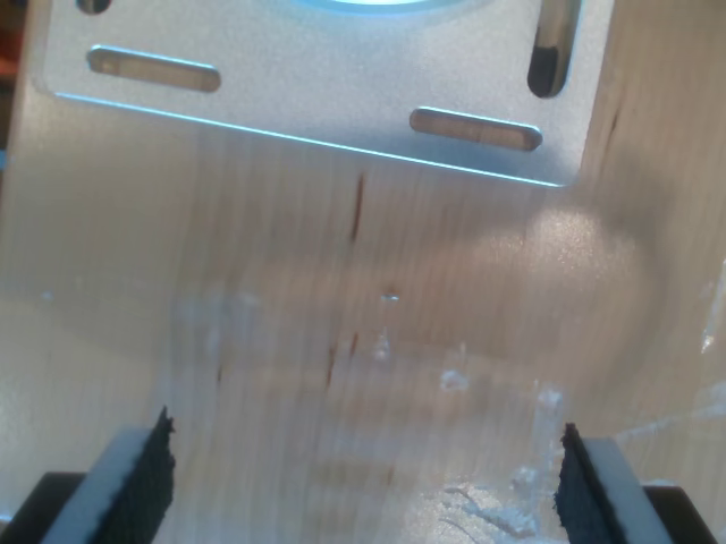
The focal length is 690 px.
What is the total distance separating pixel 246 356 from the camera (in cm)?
17.2

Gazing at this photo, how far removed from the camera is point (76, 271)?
6.71 inches

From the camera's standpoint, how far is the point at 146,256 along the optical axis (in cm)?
17.0

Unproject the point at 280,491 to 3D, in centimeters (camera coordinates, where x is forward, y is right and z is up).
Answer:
(17.7, -2.3, -5.7)

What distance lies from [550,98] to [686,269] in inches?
2.14

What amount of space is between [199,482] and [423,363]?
0.065 metres

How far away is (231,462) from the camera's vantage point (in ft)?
0.577

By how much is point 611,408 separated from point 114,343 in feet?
0.411

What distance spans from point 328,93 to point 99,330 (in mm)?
81

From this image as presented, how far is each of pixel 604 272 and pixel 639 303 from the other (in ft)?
0.038

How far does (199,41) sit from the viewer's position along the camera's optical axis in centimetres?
15.9

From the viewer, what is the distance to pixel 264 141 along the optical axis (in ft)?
0.544

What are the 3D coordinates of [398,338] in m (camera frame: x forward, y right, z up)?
(0.172, 0.007, -0.017)

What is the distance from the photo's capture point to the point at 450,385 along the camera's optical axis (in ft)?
0.569

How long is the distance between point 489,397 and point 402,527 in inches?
1.59

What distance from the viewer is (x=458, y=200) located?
6.60 inches

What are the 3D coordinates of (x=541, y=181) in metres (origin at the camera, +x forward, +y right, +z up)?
(0.163, 0.040, 0.021)

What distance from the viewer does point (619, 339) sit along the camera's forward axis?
0.565 ft
